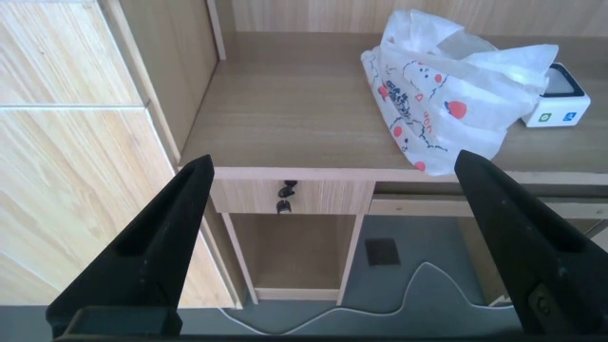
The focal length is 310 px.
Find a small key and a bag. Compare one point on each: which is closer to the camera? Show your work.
Small key: at (284, 195), depth ≈ 50.3 cm
Bag: at (437, 104), depth ≈ 41.1 cm
Compare the depths: 41.1 < 50.3
Closer: bag
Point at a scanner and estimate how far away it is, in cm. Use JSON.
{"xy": [560, 95], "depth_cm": 51.0}
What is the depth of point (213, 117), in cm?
53.9
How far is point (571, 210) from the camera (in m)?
0.573
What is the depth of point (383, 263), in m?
1.084
